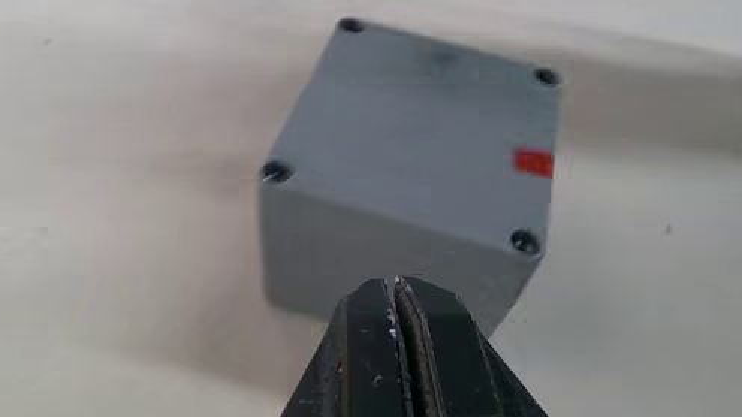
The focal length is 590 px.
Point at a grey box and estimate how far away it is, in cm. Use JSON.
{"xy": [406, 168], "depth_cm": 14.5}
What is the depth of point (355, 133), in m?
0.15
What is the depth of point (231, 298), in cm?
18.4
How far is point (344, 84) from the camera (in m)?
0.16
